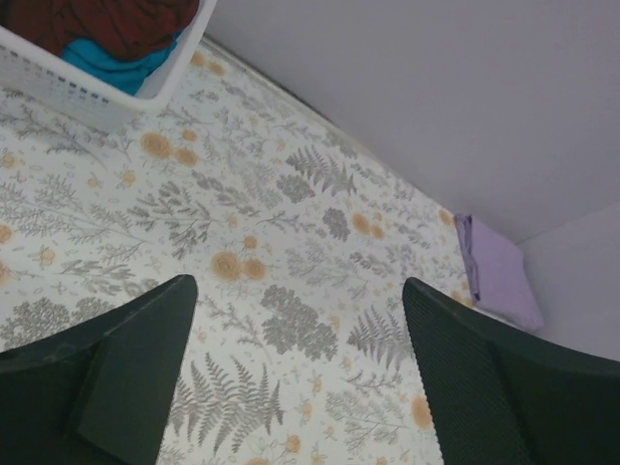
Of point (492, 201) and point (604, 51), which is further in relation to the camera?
point (492, 201)

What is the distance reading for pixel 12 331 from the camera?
12.94 inches

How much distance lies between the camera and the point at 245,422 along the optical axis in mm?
419

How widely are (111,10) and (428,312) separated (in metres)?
0.542

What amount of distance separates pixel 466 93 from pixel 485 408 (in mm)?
733

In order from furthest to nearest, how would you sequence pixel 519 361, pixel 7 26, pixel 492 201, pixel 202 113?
pixel 492 201 → pixel 202 113 → pixel 7 26 → pixel 519 361

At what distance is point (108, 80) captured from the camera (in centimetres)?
46.1

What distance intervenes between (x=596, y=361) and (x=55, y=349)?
0.105 meters

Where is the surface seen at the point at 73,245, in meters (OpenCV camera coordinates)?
(-0.239, 0.013, 0.390)

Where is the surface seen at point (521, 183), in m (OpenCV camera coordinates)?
(0.464, -0.108, 0.874)

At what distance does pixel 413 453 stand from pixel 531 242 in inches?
27.35

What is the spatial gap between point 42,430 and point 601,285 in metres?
1.026

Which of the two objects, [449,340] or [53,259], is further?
[53,259]

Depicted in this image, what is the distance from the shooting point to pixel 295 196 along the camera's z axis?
0.622m

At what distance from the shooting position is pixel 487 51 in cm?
65.2

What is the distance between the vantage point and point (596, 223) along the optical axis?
90.6 cm

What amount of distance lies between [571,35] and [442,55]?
18.8 cm

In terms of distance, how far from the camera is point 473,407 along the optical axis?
94 mm

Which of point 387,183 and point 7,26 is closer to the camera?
point 7,26

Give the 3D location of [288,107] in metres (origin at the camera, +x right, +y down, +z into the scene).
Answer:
(-0.039, -0.225, 0.715)

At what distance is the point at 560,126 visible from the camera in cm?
74.8

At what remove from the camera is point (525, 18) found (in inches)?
23.81

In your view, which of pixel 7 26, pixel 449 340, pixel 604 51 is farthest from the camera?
pixel 604 51
